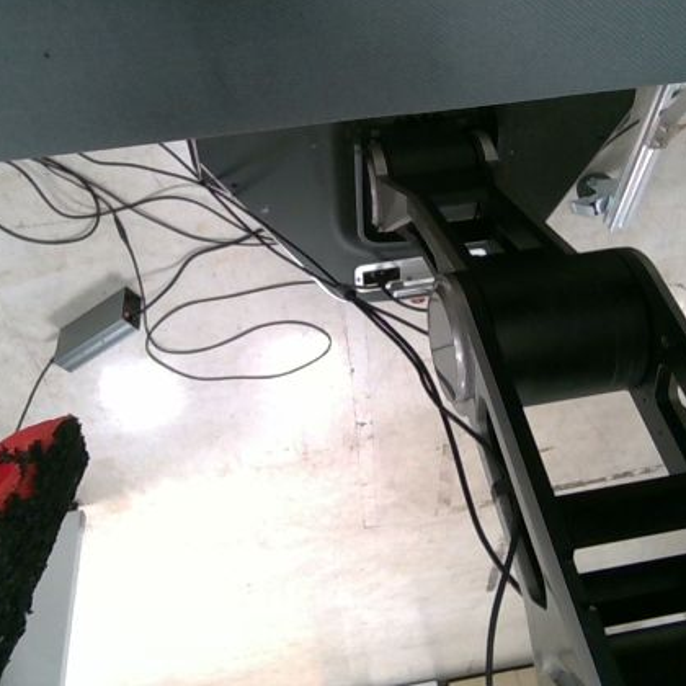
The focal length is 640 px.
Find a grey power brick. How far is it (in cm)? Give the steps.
Position in the image: (102, 330)
Edges: (51, 360), (141, 300)
Span in pixels = √((141 − 51)² + (360 − 300)²) = 108 px
Actual span ≈ 18.6 cm
Depth = focal length × actual span ÷ span in pixels = 640 × 18.6 ÷ 108 = 110.2 cm
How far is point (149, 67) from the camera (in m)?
0.17
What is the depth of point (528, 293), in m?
0.48
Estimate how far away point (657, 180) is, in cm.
108.4
